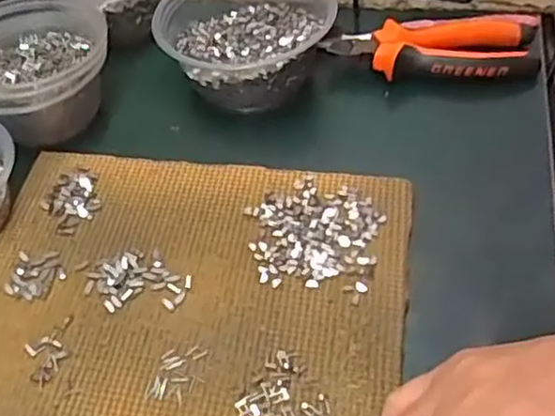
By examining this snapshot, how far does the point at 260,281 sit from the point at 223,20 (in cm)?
24.7

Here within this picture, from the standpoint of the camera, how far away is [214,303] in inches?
15.63

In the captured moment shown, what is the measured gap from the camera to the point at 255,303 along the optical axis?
39.5 cm

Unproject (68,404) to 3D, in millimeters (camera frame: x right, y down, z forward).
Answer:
(-114, 107, 358)

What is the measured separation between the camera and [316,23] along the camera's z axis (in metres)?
0.50

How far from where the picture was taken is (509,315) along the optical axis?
0.40 m

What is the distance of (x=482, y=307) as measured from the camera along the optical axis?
403mm

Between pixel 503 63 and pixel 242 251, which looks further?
pixel 503 63

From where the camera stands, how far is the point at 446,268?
1.376 ft

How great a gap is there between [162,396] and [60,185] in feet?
0.60

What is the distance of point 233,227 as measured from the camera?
0.43 m

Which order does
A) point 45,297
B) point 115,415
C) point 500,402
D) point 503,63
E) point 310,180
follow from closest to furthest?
point 500,402 < point 115,415 < point 45,297 < point 310,180 < point 503,63

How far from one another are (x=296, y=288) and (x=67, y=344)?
13.8 cm

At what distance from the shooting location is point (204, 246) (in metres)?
0.42

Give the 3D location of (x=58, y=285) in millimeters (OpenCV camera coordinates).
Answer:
(-137, 48, 410)

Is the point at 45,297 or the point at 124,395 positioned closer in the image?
the point at 124,395

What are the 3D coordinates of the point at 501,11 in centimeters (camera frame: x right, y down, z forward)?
(18.3, -16.1, 56.5)

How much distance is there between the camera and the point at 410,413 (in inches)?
11.76

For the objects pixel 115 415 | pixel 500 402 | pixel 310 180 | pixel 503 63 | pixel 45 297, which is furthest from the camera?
pixel 503 63

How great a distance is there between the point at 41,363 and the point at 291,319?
0.14 m

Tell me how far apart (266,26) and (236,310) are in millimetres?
253

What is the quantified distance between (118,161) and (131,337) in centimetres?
14.9
